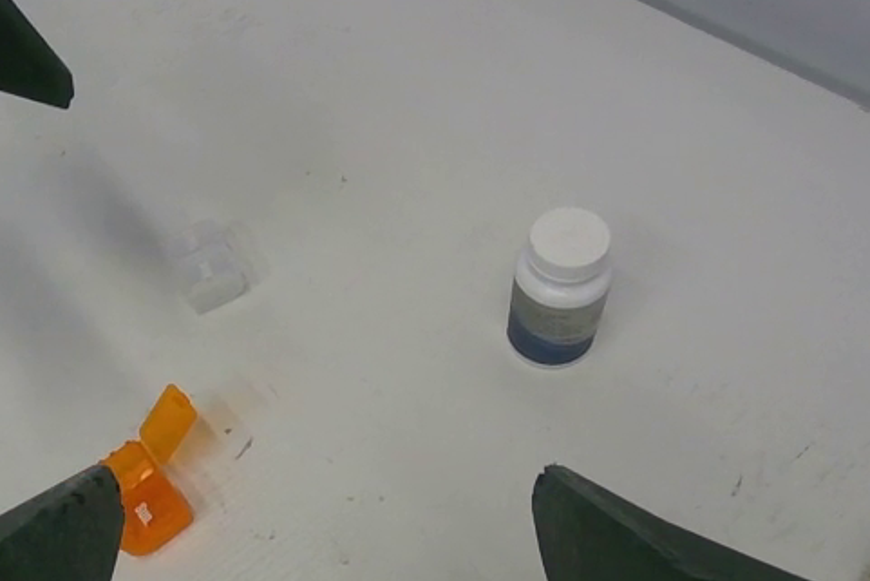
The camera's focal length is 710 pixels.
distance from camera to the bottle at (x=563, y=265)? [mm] 338
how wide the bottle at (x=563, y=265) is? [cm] 4.6
